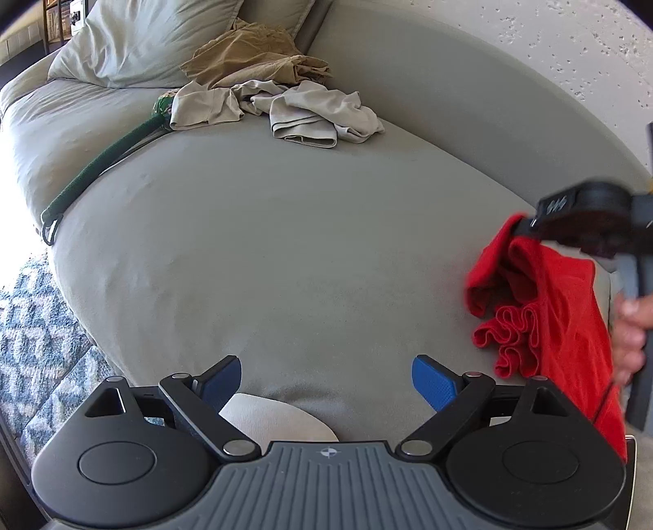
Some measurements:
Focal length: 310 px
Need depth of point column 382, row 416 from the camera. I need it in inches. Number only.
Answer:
8.3
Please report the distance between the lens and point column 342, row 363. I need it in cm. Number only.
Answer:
23.1
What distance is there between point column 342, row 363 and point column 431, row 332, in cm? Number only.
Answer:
9.4
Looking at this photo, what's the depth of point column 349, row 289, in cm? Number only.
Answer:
27.6
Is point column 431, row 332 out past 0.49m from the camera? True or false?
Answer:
False.
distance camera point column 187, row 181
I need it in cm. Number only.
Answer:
31.7
